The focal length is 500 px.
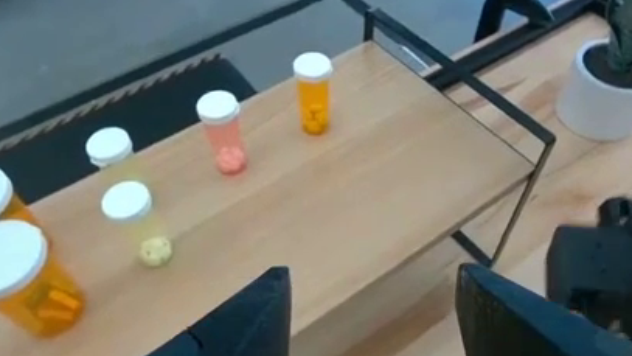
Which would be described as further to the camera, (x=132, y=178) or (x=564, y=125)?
(x=564, y=125)

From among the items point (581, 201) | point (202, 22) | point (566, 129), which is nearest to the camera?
point (581, 201)

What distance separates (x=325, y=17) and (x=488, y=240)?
179.5cm

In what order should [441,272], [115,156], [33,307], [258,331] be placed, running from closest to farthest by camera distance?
[258,331]
[33,307]
[115,156]
[441,272]

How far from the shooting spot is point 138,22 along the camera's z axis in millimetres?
2157

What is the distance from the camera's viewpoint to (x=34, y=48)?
6.775ft

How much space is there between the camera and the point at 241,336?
7.1cm

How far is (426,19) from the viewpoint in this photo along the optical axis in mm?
2113

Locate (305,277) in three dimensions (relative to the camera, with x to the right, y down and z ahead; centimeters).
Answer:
(-0.7, 6.4, 32.2)

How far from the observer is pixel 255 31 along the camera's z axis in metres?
2.09

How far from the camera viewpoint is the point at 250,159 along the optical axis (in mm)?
388

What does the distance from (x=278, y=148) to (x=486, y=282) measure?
31.1 cm

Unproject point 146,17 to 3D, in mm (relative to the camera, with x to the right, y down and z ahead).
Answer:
(-717, -676, 2172)

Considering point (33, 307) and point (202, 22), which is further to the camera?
point (202, 22)

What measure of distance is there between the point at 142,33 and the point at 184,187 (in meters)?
1.94

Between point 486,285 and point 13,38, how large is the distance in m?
2.48

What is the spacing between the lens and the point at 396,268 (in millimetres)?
329

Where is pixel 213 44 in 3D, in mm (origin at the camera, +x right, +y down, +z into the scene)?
(-408, -531, 2040)

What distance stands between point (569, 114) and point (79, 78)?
1.83m

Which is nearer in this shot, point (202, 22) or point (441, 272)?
point (441, 272)

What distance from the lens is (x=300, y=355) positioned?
1.433 ft

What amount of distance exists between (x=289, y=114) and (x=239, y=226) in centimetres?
11.3

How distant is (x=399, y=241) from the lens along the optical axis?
33.7cm
